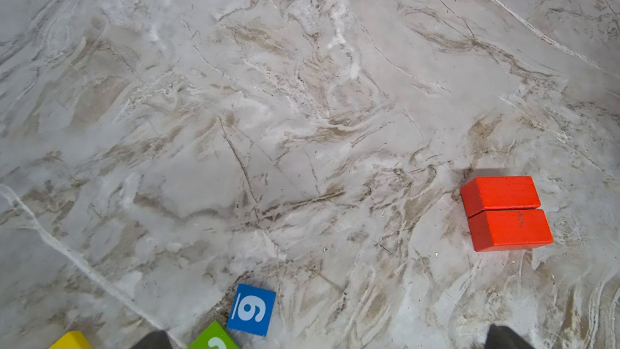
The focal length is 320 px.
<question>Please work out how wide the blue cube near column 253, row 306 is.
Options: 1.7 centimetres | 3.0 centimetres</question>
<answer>3.0 centimetres</answer>
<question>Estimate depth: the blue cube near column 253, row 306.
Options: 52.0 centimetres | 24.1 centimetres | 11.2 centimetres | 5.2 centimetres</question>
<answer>24.1 centimetres</answer>
